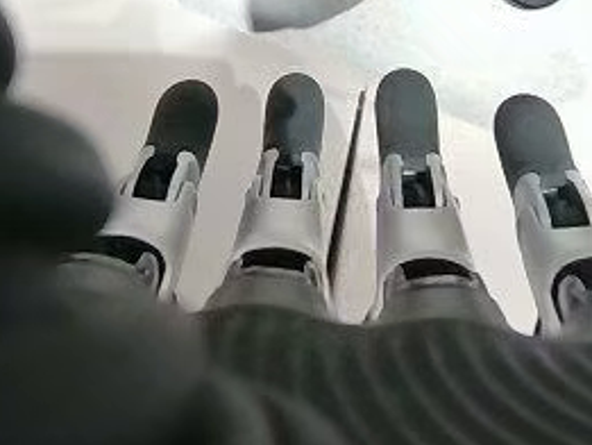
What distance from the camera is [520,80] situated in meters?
0.53

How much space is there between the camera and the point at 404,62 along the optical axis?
0.53m

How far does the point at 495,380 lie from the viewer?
0.07 m

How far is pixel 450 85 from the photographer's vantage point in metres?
0.53

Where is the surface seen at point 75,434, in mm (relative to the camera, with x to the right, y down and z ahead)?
(-17, 16, 55)

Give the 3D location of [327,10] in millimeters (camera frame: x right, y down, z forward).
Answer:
(25, -173, 526)

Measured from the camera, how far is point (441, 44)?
52.3cm

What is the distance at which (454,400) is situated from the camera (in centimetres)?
6.6

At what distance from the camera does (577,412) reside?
0.07 m

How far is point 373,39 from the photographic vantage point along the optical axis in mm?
528

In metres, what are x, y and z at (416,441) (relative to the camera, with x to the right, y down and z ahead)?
(0.010, 0.019, 0.063)

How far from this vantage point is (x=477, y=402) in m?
0.07
